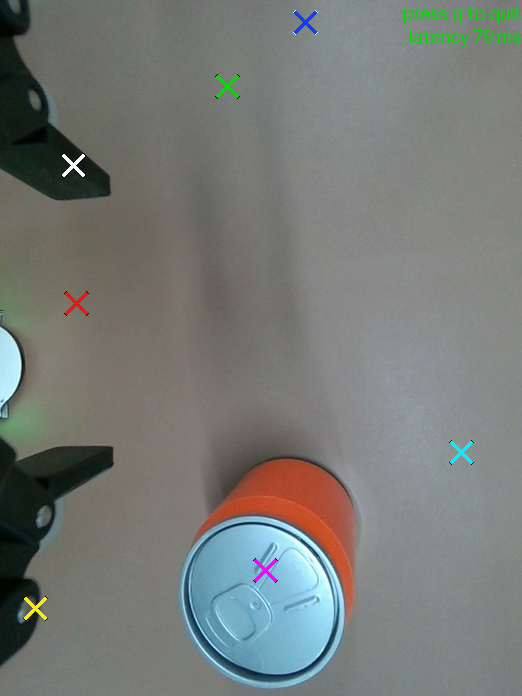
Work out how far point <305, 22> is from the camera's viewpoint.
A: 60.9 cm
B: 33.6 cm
A: 60.9 cm
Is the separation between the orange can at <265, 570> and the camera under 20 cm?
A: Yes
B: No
B: No
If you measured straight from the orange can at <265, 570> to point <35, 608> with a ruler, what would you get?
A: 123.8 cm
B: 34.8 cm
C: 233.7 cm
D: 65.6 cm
B: 34.8 cm
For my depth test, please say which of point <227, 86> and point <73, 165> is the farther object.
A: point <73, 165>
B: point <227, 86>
B: point <227, 86>
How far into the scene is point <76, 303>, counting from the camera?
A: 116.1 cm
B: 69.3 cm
B: 69.3 cm
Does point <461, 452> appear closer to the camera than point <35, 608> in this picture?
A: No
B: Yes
A: No
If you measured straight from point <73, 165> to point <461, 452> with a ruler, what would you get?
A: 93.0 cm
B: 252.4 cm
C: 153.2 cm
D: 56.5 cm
D: 56.5 cm
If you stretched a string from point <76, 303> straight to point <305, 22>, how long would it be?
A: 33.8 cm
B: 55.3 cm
B: 55.3 cm
